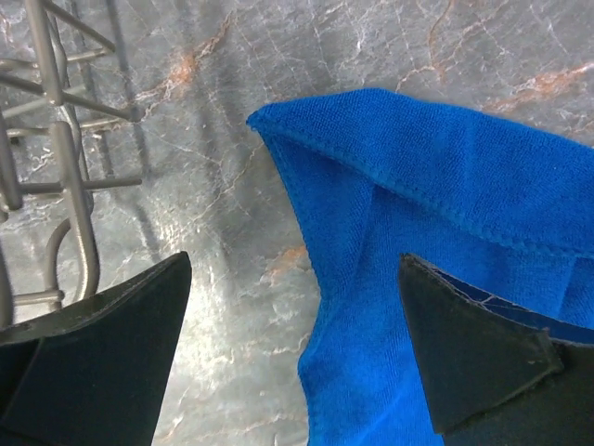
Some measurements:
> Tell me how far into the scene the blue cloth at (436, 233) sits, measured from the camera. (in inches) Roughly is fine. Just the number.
6
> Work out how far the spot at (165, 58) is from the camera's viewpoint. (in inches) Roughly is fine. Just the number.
6
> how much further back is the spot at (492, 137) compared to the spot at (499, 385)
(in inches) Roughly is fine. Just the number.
3
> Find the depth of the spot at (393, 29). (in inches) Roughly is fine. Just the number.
6
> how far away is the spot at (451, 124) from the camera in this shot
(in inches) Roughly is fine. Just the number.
6
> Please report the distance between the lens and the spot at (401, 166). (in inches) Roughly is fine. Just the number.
6
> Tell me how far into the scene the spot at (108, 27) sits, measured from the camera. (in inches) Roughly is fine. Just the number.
6
